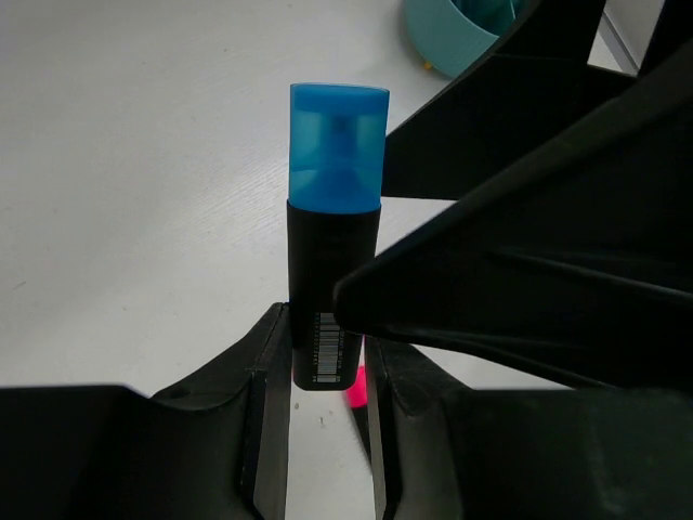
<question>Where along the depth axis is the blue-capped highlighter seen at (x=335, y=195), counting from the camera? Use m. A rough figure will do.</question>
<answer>0.12 metres</answer>
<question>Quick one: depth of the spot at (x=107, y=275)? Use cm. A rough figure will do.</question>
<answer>36 centimetres</answer>
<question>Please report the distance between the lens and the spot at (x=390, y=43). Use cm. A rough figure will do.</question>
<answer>46 centimetres</answer>
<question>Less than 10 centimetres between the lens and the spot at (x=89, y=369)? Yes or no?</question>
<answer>No</answer>
